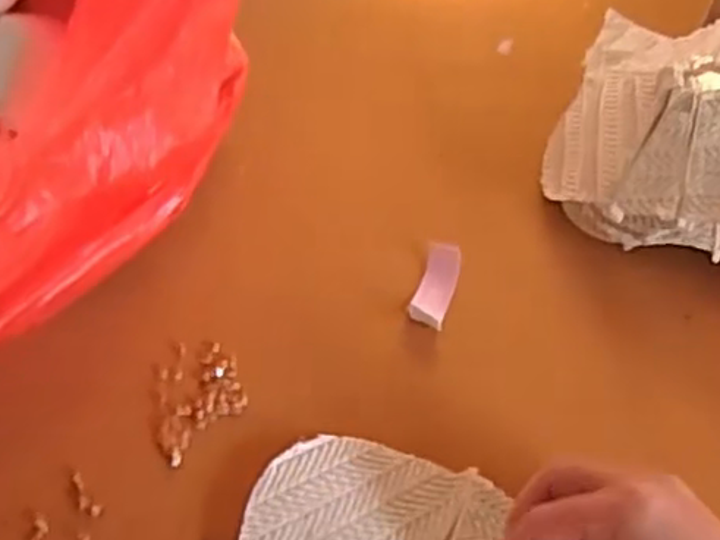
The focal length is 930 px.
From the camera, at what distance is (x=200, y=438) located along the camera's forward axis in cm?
44.0

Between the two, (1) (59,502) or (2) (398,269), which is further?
(2) (398,269)

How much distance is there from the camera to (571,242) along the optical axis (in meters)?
0.504

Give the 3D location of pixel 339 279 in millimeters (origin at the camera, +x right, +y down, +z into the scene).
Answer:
(-10, 5, 497)

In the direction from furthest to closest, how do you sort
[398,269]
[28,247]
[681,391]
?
[398,269], [681,391], [28,247]

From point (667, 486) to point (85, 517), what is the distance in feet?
0.815

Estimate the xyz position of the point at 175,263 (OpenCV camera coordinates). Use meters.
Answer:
(-0.098, -0.003, 0.508)

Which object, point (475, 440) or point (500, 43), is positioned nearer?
point (475, 440)

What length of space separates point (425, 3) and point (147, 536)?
41.3 cm

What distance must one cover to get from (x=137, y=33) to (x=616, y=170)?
0.246 meters

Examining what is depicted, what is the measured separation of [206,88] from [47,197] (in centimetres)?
10.1

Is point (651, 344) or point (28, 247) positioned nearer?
point (28, 247)

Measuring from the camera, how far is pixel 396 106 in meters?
0.580

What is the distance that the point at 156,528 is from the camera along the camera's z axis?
411 mm

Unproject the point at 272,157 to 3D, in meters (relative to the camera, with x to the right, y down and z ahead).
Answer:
(-0.051, -0.066, 0.558)

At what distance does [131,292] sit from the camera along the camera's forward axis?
1.626 ft

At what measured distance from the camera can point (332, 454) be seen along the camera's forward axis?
42.6cm

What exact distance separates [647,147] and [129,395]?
0.939 feet

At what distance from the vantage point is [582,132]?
0.521 metres

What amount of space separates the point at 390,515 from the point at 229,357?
11.7 cm

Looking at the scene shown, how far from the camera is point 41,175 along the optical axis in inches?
15.82

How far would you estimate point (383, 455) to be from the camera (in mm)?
428

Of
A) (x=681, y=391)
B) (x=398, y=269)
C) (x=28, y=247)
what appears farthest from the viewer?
(x=398, y=269)
